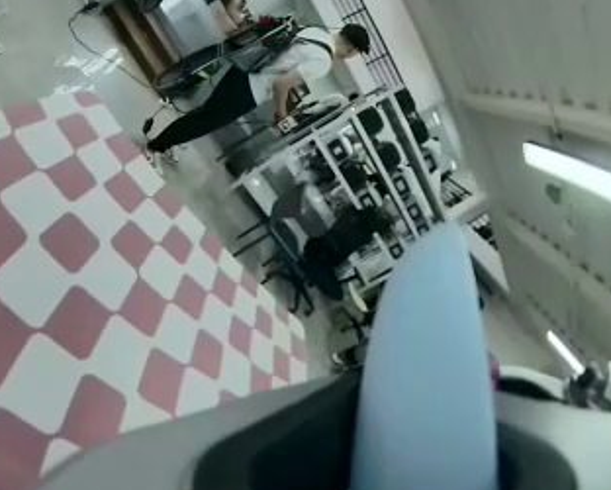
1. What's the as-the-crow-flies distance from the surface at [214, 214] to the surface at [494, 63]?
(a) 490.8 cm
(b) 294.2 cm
(b)
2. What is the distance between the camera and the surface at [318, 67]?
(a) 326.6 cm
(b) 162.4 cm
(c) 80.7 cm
(b)
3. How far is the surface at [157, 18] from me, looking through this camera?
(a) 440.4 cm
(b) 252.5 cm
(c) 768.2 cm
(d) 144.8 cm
(b)
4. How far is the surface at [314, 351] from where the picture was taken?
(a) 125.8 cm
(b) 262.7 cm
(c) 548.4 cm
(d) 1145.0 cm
(b)
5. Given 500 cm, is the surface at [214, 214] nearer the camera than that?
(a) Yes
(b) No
(a)
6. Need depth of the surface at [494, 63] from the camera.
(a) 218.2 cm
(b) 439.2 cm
(a)
